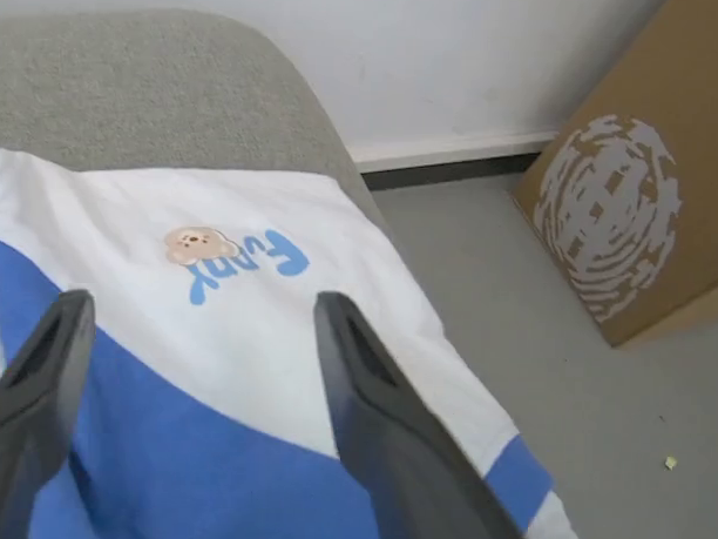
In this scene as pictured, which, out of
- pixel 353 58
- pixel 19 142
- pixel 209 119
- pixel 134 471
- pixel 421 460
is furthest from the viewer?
pixel 353 58

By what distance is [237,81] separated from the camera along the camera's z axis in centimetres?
34.3

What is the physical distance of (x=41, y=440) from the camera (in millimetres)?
75

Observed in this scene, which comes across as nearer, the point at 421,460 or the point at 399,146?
the point at 421,460

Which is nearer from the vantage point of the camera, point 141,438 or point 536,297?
point 141,438

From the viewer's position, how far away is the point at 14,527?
64 mm

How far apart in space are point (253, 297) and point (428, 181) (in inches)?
26.09

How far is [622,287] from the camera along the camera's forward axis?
2.413 feet

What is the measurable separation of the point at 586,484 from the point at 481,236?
30.3 cm

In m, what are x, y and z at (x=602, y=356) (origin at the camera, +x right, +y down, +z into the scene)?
(0.271, 0.098, 0.757)

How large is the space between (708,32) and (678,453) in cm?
42.9

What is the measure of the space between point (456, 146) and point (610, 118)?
0.171 metres

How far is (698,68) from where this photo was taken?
0.619m

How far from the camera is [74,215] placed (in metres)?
0.178

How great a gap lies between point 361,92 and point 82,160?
432 mm

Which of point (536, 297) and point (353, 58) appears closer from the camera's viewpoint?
point (353, 58)

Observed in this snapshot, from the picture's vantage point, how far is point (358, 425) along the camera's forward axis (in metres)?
0.088

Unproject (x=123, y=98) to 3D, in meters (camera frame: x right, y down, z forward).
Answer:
(-0.127, -0.095, 0.293)

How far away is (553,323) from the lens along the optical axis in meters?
0.764

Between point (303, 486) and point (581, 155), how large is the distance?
675 mm

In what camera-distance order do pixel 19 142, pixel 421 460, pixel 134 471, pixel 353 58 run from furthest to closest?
pixel 353 58, pixel 19 142, pixel 134 471, pixel 421 460

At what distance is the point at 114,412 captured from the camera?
0.158 metres

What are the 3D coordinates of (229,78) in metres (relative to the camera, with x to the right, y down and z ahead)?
(-0.078, -0.118, 0.340)
